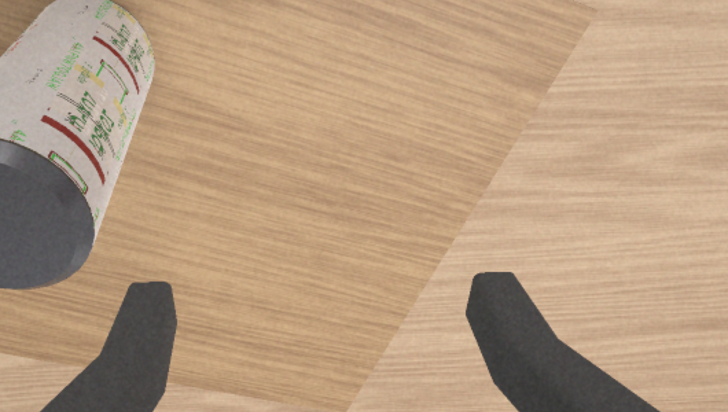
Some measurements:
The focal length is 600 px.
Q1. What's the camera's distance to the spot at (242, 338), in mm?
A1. 379 millimeters

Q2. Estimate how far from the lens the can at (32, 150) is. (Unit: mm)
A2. 150 millimeters

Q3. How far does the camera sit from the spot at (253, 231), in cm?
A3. 33.2 centimeters

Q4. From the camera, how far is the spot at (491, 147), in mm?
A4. 323 millimeters

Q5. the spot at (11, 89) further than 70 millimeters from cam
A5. yes

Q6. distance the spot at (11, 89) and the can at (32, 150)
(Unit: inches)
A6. 1.2 inches

